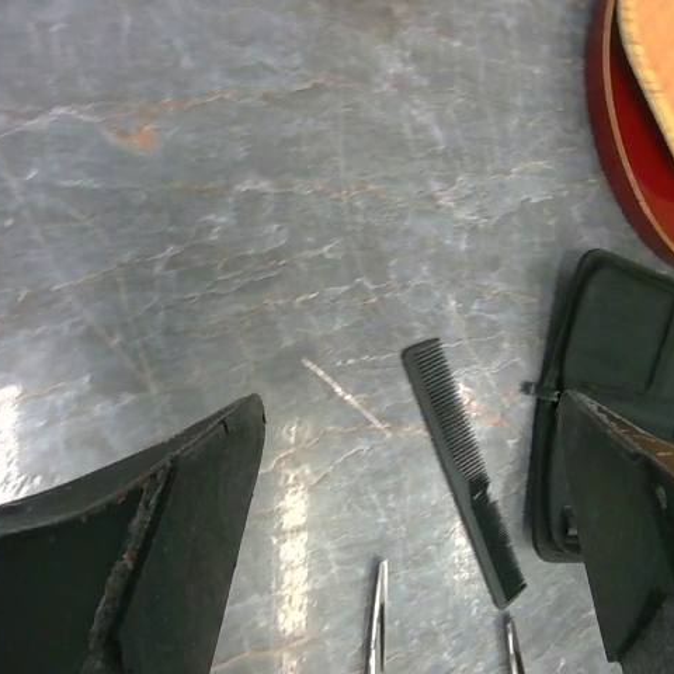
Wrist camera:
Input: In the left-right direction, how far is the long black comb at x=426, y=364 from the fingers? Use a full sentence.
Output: Taken left-right from the claw, the long black comb at x=426, y=364 is located 8 millimeters right.
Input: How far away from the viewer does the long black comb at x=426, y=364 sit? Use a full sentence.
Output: Measured from the camera, the long black comb at x=426, y=364 is 334 millimeters away.
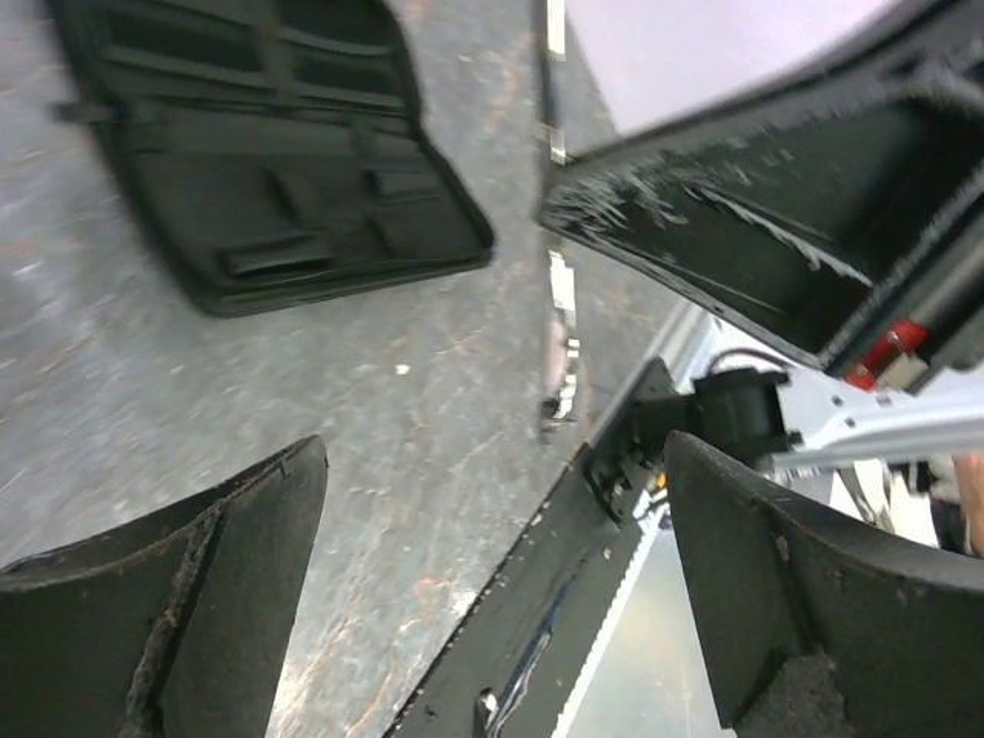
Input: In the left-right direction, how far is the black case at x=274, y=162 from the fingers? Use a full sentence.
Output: Taken left-right from the claw, the black case at x=274, y=162 is located 122 millimeters left.
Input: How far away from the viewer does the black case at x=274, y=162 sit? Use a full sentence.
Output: Measured from the camera, the black case at x=274, y=162 is 326 millimeters away.
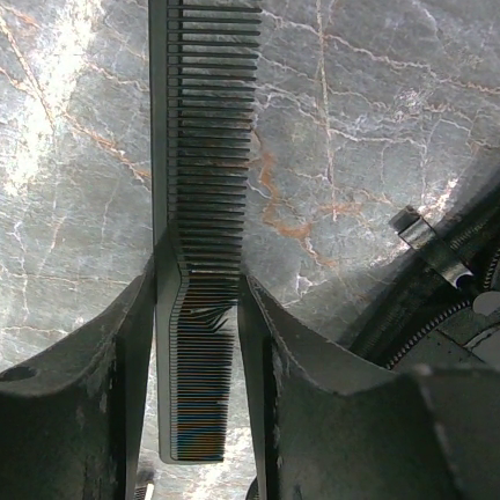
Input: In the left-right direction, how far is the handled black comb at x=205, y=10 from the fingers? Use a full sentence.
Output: Taken left-right from the claw, the handled black comb at x=205, y=10 is located 3 millimeters right.
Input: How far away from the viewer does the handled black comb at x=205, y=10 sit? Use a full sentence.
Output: Measured from the camera, the handled black comb at x=205, y=10 is 115 millimeters away.
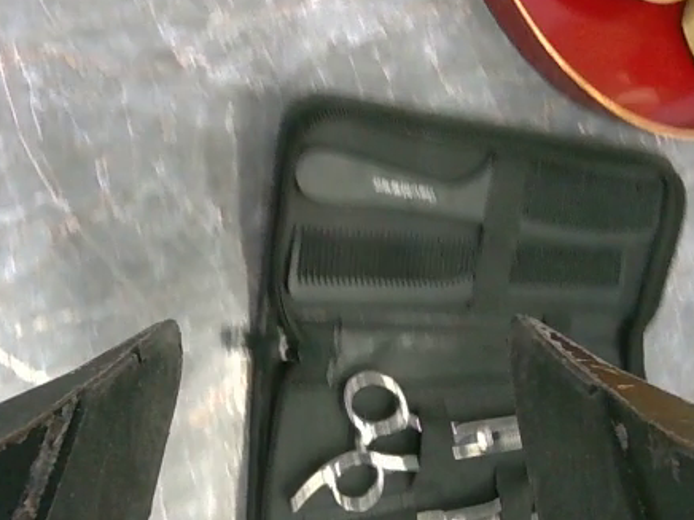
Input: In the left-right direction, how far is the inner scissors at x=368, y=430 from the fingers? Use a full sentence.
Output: Taken left-right from the claw, the inner scissors at x=368, y=430 is located 9 millimeters right.
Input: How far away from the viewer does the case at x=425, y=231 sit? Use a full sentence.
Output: Measured from the camera, the case at x=425, y=231 is 276 millimeters away.
